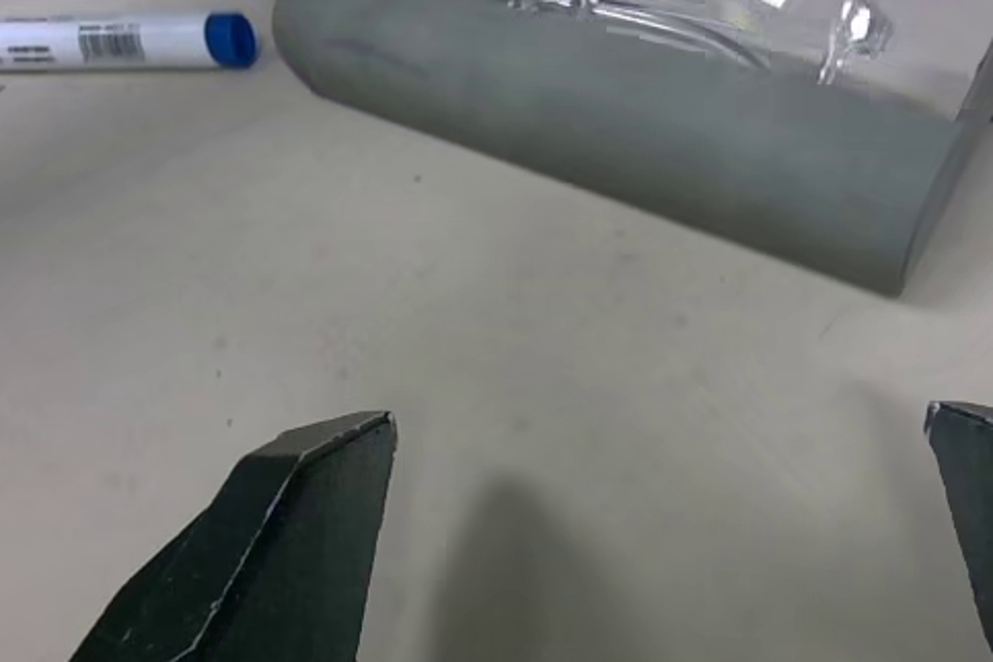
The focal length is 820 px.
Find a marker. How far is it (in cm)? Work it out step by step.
Position in the image: (214, 40)
Opposite edges: (86, 19), (87, 68)
Span in the image = √((87 - 86)² + (68 - 19)²) = 49 px
Physical span ≈ 1.2 cm
Distance = focal length × physical span / span in the image = 820 × 1.2 / 49 = 20.1 cm
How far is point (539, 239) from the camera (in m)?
0.159
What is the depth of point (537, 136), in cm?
16.2
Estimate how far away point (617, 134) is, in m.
0.151
